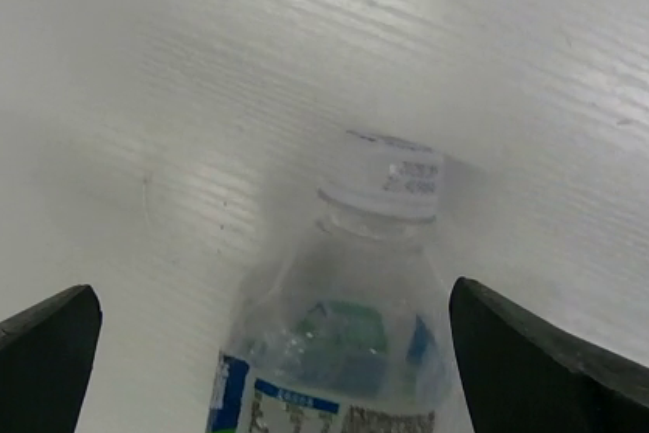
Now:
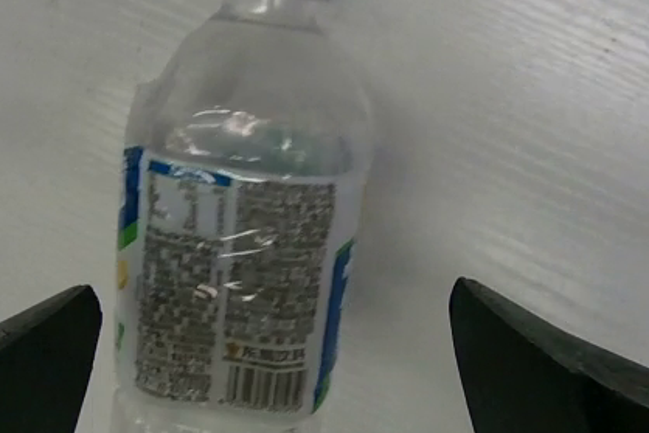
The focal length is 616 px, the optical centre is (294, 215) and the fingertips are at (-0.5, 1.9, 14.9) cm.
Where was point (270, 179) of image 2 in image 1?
[375, 408]
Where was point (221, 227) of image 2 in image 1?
out of view
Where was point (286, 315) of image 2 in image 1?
out of view
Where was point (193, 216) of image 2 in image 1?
out of view
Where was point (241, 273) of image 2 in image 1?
out of view
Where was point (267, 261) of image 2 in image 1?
out of view
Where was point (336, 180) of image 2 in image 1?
[436, 409]
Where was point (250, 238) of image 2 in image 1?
out of view
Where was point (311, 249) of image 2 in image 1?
out of view
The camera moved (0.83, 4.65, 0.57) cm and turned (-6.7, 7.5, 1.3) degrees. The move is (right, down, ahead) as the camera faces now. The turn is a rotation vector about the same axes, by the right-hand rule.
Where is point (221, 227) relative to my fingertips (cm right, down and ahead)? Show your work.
Same point in image 1: out of view, so can't triangulate
Estimated depth ≈ 14.8 cm
Right of the camera = (x - centre x) · depth / focal length = (221 - 294) · 14.8 / 616 = -1.8 cm
Down from the camera = (y - centre y) · depth / focal length = (227 - 215) · 14.8 / 616 = 0.3 cm
Offset = (right, down, depth) - fingertips = (-1.8, 0.3, 14.8) - (-0.5, 1.9, 14.9) = (-1.3, -1.6, -0.1) cm
Between the fingers? maybe
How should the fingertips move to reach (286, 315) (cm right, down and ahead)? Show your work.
Same point in image 1: out of view, so can't triangulate
Estimated depth ≈ 15.6 cm
Right of the camera = (x - centre x) · depth / focal length = (286 - 294) · 15.6 / 616 = -0.2 cm
Down from the camera = (y - centre y) · depth / focal length = (315 - 215) · 15.6 / 616 = 2.5 cm
Offset = (right, down, depth) - fingertips = (-0.2, 2.5, 15.6) - (-0.5, 1.9, 14.9) = (0.3, 0.6, 0.7) cm
Between the fingers? yes
